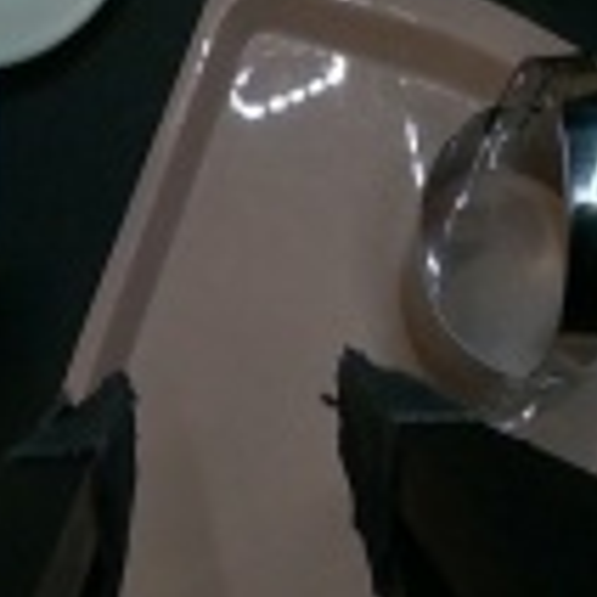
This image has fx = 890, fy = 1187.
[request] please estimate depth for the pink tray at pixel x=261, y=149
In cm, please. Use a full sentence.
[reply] The pink tray at pixel x=261, y=149 has a depth from the camera of 26.3 centimeters.
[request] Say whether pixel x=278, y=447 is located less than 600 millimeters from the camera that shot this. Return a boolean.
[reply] True
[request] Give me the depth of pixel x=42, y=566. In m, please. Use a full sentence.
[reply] Along the camera's viewing axis, pixel x=42, y=566 is 0.086 meters out.
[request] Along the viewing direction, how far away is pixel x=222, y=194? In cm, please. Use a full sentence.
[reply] The z-distance from the camera to pixel x=222, y=194 is 26.0 centimeters.
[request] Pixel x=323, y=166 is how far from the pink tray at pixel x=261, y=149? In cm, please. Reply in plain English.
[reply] Straight-line distance, the pink tray at pixel x=261, y=149 to pixel x=323, y=166: 1.9 centimeters.
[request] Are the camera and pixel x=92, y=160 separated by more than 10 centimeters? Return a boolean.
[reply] True
